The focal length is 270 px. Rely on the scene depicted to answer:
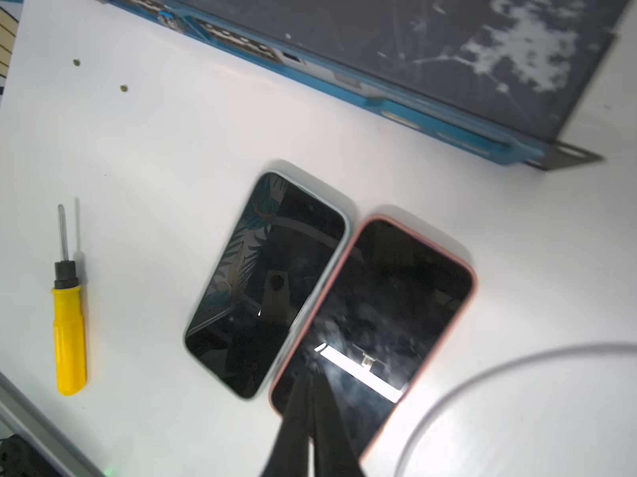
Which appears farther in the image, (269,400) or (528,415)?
(269,400)

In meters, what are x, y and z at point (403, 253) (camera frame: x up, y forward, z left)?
(-0.008, 0.162, -0.051)

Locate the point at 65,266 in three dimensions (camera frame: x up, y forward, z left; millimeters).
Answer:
(-22, 226, 220)

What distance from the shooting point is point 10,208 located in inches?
10.11

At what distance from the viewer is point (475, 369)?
0.164m

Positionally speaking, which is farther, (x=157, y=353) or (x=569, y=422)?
(x=157, y=353)

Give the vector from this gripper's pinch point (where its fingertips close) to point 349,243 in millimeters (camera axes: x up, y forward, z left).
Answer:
(47, 74, -22)

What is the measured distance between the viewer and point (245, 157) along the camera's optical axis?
0.635ft

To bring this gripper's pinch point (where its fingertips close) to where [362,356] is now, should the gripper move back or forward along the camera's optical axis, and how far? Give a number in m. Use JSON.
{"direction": "forward", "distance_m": 0.076}

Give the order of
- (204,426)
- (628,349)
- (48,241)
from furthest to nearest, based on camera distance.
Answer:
(48,241) → (204,426) → (628,349)

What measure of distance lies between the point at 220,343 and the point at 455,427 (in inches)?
6.43

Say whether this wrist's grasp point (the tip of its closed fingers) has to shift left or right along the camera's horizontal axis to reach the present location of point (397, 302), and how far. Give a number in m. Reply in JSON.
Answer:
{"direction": "right", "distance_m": 0.050}

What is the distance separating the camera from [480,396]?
0.540 ft

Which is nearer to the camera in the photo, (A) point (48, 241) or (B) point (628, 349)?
(B) point (628, 349)

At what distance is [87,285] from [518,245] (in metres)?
0.335

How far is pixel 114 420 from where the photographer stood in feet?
0.779

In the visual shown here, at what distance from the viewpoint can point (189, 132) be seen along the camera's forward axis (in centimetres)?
20.3

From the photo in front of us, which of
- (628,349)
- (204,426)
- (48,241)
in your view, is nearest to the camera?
(628,349)

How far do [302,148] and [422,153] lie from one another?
7.7 cm

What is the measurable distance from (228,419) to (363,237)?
170 millimetres

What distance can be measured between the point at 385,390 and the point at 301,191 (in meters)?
0.129

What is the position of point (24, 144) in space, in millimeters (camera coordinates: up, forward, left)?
(85, 247, 282)

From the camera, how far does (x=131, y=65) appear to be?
213 mm

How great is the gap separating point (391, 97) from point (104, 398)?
325 mm

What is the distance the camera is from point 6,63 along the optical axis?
0.957 ft

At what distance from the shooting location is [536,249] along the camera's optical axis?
154 mm

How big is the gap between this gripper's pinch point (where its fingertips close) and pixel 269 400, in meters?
0.117
